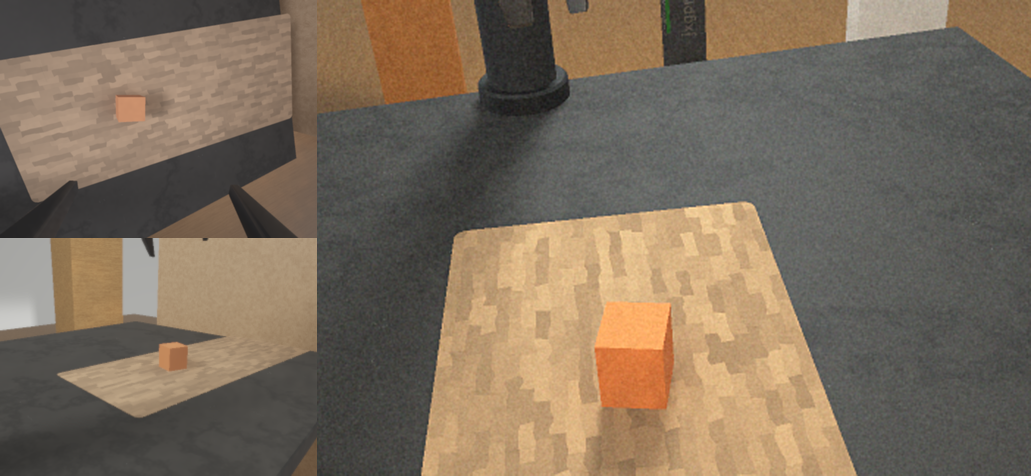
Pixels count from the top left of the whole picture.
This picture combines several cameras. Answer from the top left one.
**Should the end effector go left or right so it's aligned with the block at pixel (130, 108)? Answer in JSON.**
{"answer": "left"}

